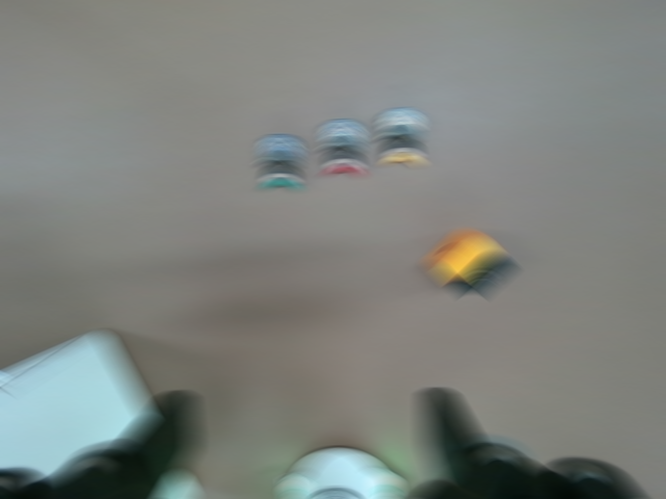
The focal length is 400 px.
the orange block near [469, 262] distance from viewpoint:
585 mm
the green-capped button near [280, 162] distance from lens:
617 mm
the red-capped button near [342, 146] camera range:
607 mm
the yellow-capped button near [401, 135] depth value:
603 mm
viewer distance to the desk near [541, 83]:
603 mm
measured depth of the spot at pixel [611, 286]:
661 mm
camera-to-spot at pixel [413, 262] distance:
666 mm
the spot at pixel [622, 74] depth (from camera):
596 mm
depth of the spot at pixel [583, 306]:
669 mm
